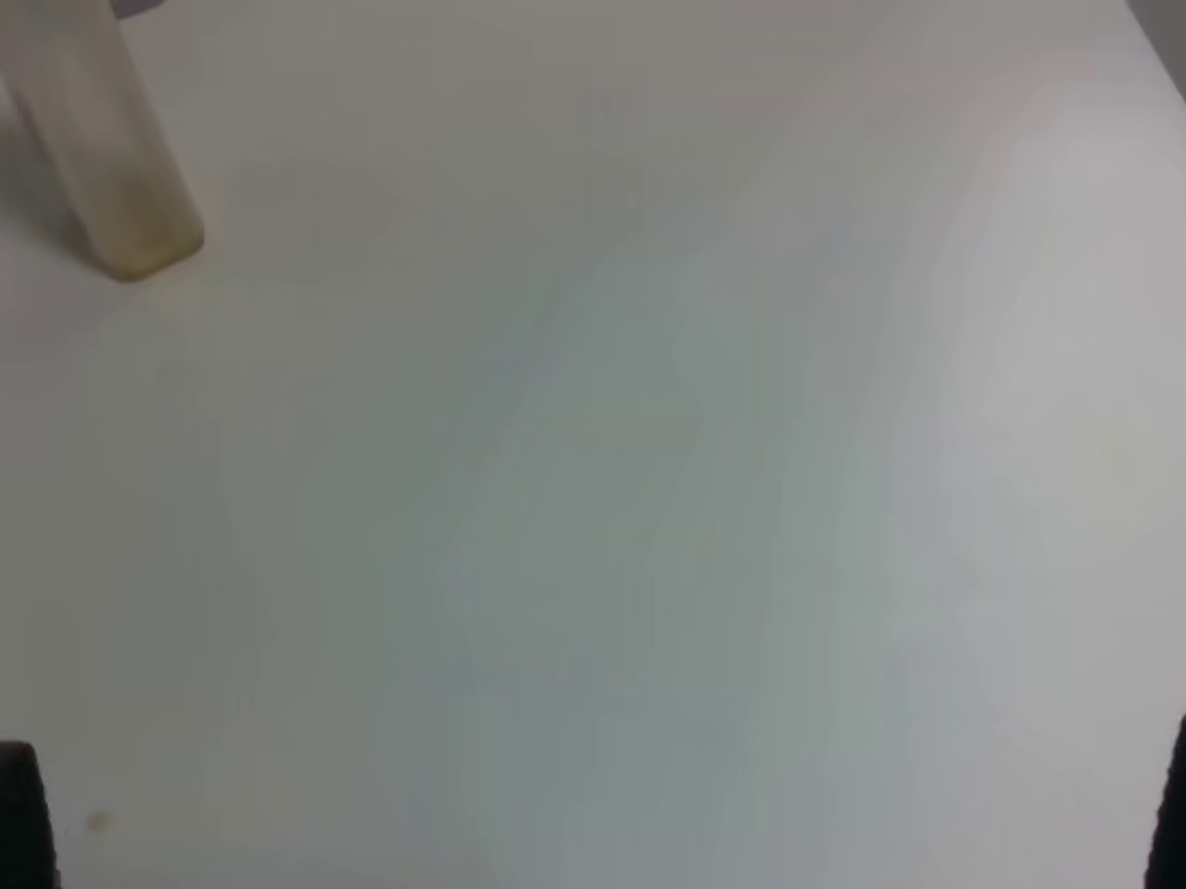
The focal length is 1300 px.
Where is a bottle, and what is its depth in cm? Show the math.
Pixel: (64, 59)
Endpoints: (42, 146), (146, 96)
Span in pixels = √((146 - 42)² + (146 - 96)²) = 115 px
True span ≈ 4.0 cm
Distance from the camera = focal length · true span / span in pixels = 1300 · 4.0 / 115 = 45.2 cm
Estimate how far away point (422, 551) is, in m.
0.419
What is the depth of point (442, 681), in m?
0.388
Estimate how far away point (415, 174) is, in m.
0.539
